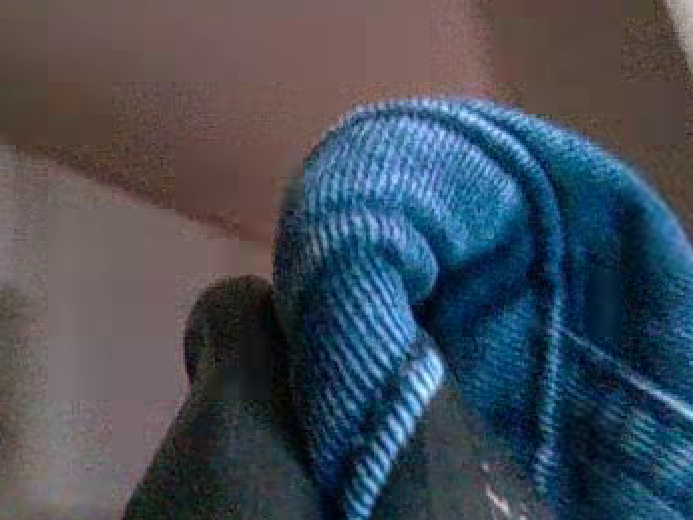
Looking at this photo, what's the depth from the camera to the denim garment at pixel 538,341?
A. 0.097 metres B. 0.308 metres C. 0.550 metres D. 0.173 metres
A

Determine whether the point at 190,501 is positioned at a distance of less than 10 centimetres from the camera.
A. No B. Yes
B

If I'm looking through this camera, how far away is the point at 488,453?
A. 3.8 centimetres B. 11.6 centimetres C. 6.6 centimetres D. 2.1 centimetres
C

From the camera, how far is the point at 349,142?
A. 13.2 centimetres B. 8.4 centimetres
B

